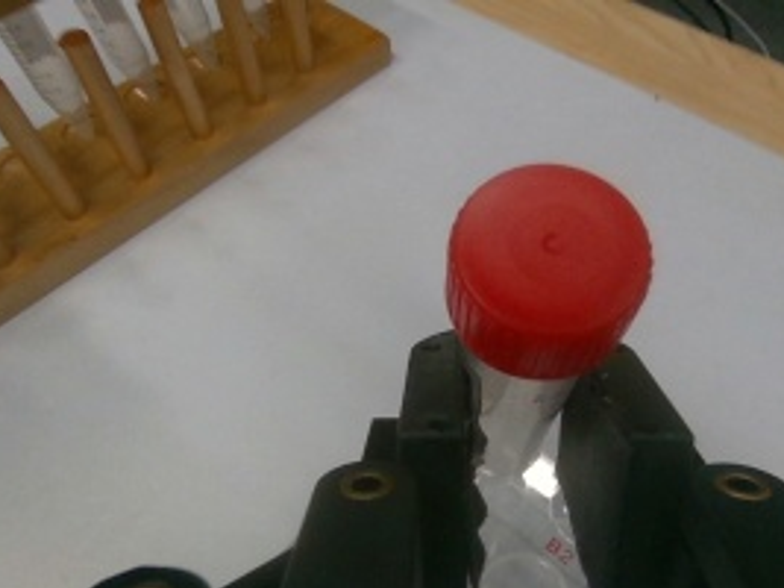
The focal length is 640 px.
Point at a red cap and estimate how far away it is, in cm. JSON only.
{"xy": [547, 266], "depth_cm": 5.2}
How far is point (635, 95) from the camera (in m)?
0.306
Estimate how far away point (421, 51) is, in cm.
32.3
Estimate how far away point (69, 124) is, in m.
0.270
